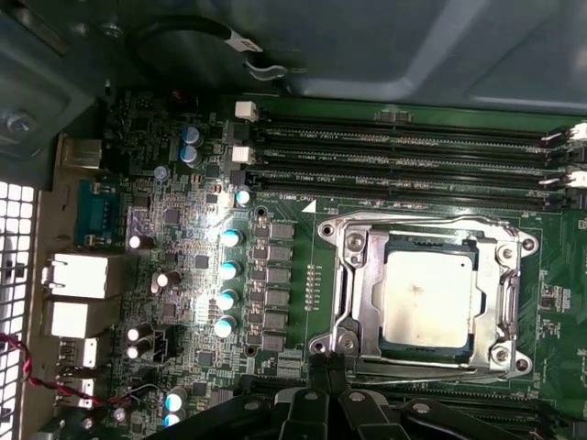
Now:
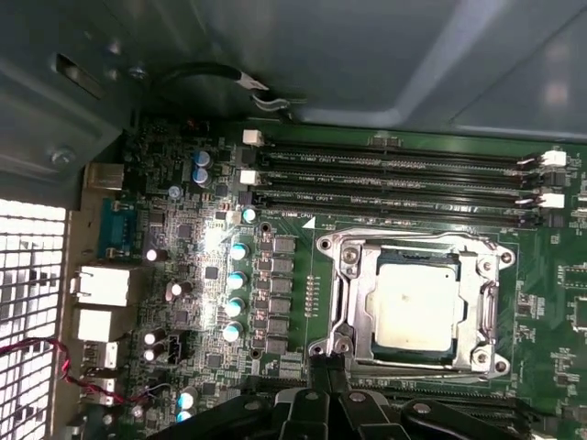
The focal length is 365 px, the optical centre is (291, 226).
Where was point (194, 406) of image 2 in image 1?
[183, 408]
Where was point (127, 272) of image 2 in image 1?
[104, 260]
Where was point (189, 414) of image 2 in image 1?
[177, 417]
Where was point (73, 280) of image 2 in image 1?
[45, 269]
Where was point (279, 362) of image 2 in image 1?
[276, 360]
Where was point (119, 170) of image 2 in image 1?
[96, 146]
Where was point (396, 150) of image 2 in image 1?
[406, 126]
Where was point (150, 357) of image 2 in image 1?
[134, 355]
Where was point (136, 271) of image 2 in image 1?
[116, 259]
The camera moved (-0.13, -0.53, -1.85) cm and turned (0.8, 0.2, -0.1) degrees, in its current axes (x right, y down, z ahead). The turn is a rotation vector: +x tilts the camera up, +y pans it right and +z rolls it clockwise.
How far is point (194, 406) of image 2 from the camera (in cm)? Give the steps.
Same point in image 1: (183, 408)
Lens distortion: small
Without the rotation = (183, 408) rotated by (-0.8, -0.2, 0.1) degrees = (181, 414)
Disparity in x = 181 - 194 = -13 px
Pixels from centre = 181 - 291 = -110 px
Depth = (focal length · move right - pixels from centre · move ahead) / disparity = (365 · (-0.13) - (-110) · (-1.85)) / (-13) = (-47.45 - 203.5) / (-13) = -250.95 / (-13) = 19.3 cm
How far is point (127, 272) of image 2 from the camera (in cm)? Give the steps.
Same point in image 1: (104, 260)
Lens distortion: small
Without the rotation = (104, 260) rotated by (-0.8, -0.2, 0.1) degrees = (102, 265)
Disparity in x = 102 - 127 = -25 px
Pixels from centre = 102 - 291 = -189 px
Depth = (focal length · move right - pixels from centre · move ahead) / disparity = (365 · (-0.13) - (-189) · (-1.85)) / (-25) = (-47.45 - 349.65) / (-25) = -397.1 / (-25) = 15.9 cm
